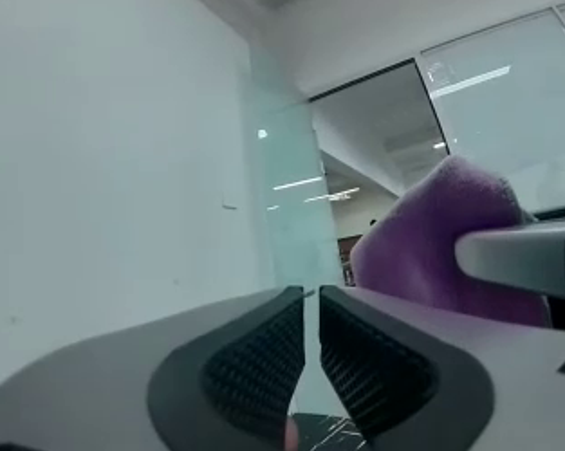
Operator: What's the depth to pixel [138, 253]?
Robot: 790 mm
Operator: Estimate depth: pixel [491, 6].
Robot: 1180 mm
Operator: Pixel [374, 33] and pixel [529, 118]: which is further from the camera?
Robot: Pixel [374, 33]
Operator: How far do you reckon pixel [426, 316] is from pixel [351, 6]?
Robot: 2549 mm
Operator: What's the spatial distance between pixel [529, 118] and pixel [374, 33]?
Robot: 1298 mm
